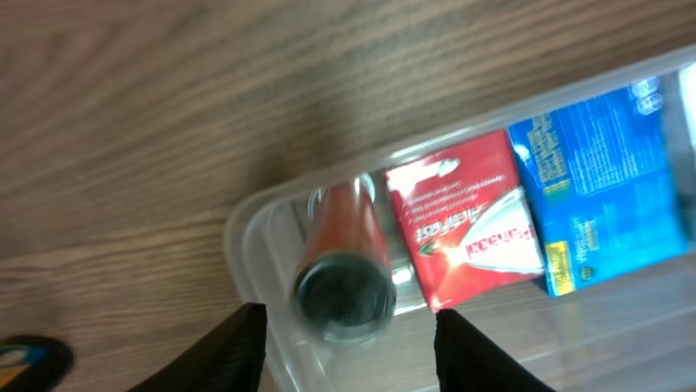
Q: To get to the blue box at (591, 156), must the red box at (455, 190) move right or left in the picture?
A: right
Q: With the gripper camera view in mind, would the blue box at (591, 156) be wider than 5 in?
A: no
Q: Which horizontal direction in the frame leads the container at (603, 338) to the red box at (455, 190)?
A: left
Q: Is the red box at (455, 190) too broad to fit between fingers with a 4 in opening?
A: no
Q: The container at (603, 338) doesn't move. Which direction in the frame, up or down, does the blue box at (591, 156) have to travel to reach it?
A: down
Q: If someone slid the container at (603, 338) over to the red box at (455, 190), would it travel up or down in the frame?
A: up
